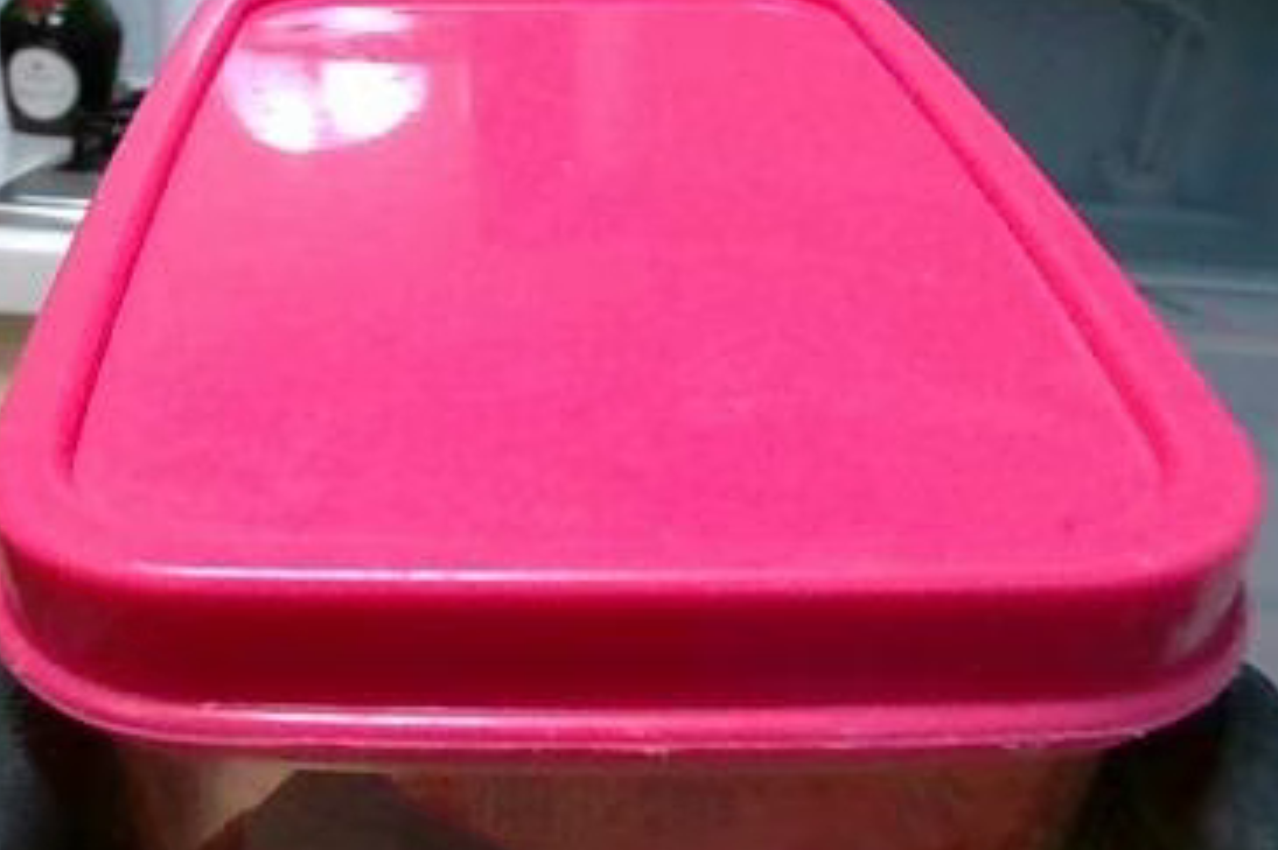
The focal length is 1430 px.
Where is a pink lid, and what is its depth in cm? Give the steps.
Position in the image: (568, 362)
Opposite edges: (20, 369), (1179, 350)
Span in pixels = sqrt((1179 - 20)^2 + (369 - 350)^2) = 1159 px
Actual span ≈ 6.0 cm
Distance from the camera = focal length * actual span / span in pixels = 1430 * 6.0 / 1159 = 7.4 cm
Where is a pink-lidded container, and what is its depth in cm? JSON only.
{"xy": [607, 501], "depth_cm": 6.5}
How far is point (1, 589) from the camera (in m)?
0.069
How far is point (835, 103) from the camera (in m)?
0.103
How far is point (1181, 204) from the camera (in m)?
0.626
